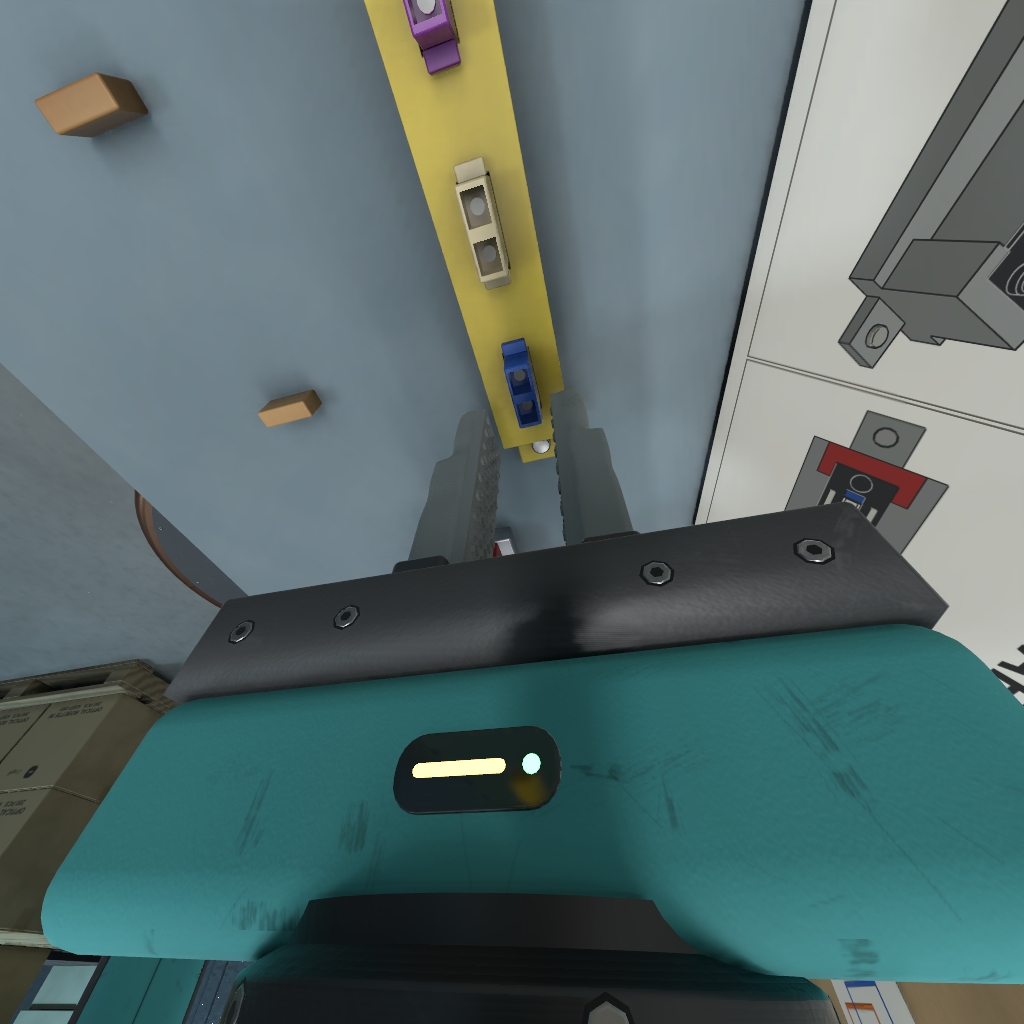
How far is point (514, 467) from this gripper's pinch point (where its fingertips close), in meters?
0.07

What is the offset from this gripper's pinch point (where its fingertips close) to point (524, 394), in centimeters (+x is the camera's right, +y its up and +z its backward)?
(0.0, 1.3, -0.5)

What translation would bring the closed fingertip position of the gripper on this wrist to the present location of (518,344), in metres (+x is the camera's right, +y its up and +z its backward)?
(-0.002, 0.032, -0.005)

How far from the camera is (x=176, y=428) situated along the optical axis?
205 millimetres

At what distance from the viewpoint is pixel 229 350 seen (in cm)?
18.1

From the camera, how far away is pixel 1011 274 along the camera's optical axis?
0.338 feet

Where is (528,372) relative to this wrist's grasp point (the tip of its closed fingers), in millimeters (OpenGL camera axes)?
(2, 19, 0)

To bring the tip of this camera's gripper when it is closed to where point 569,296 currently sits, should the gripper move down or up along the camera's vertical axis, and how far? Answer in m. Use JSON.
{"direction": "up", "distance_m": 0.057}

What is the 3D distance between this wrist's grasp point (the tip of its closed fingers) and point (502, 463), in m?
0.07

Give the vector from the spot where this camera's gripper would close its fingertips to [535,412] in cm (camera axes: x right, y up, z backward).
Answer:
(0.5, 0.9, -1.9)

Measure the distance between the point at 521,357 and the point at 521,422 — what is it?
0.082 feet

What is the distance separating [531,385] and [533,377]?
0.01 meters

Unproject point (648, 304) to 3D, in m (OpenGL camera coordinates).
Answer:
(0.057, 0.086, -0.169)

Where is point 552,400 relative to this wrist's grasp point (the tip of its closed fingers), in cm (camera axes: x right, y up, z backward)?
(0.9, 0.5, 1.3)

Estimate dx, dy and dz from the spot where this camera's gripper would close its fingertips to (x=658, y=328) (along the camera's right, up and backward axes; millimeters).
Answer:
(59, 47, -25)

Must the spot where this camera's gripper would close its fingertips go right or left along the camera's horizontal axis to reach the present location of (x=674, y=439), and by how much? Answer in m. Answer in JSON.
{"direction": "right", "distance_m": 0.080}

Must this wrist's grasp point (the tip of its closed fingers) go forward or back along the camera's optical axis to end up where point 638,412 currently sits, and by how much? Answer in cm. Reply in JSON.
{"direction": "forward", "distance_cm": 5.1}

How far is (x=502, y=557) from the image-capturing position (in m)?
0.07

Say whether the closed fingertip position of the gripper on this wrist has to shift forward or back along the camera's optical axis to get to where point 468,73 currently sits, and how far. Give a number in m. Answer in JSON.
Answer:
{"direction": "back", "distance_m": 0.038}
